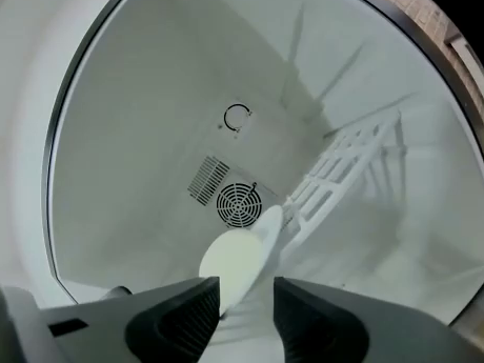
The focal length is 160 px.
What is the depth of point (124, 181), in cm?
19.9
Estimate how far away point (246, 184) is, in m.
0.272
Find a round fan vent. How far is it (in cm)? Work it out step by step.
Location: (238, 204)
Opposite edges: (218, 212), (260, 198)
Apparent size = √((260 − 218)² + (212 − 198)²) = 44 px
Real size ≈ 8.1 cm
Depth = focal length × real size / apparent size = 160 × 8.1 / 44 = 29.5 cm
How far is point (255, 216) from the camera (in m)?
0.283
